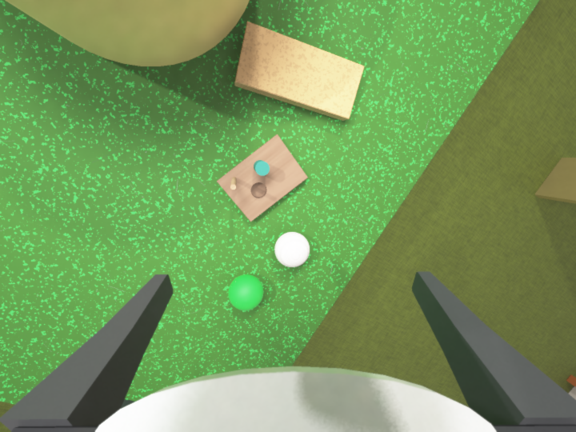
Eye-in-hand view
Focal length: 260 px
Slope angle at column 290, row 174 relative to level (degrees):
0
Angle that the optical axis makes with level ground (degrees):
72
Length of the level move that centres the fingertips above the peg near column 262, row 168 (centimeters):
3.4
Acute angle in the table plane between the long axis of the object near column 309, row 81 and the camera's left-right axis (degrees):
15
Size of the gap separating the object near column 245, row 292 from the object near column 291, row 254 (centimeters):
3.3
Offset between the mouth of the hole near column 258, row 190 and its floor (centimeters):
0.8
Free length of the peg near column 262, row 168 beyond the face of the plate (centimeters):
2.9
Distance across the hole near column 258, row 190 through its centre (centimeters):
1.7
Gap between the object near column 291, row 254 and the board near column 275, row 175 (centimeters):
3.4
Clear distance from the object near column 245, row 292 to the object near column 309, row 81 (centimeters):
19.3
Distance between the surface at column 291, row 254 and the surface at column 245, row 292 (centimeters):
6.4
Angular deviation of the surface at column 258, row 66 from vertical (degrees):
90
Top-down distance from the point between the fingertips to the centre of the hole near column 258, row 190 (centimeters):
0.9
